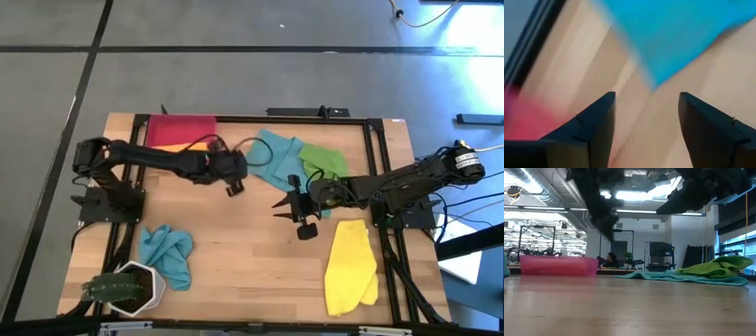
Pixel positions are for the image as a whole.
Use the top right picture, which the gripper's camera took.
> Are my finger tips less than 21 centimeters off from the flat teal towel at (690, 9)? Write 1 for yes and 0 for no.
1
